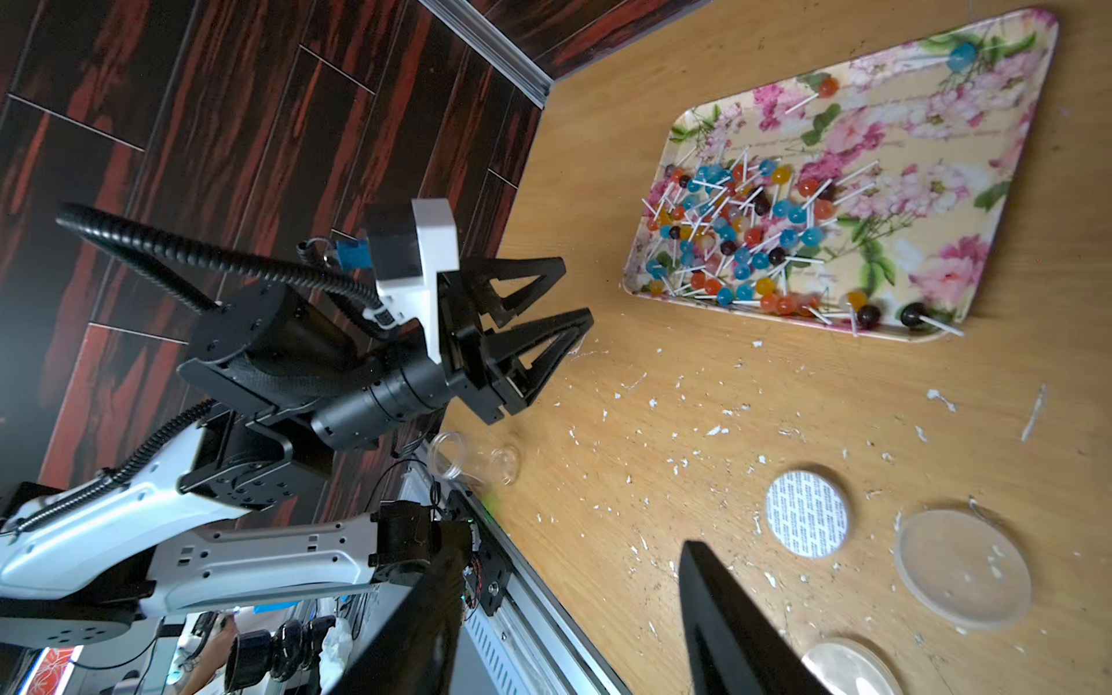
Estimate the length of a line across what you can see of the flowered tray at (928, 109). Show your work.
Physical size ≈ 29.7 cm
Opposite edges: (688, 110), (1004, 199)
Size in pixels = sqrt((1004 - 688)^2 + (199 - 110)^2) = 328 px
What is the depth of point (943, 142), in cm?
27.1
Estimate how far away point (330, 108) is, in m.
0.632
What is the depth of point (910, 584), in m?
0.234
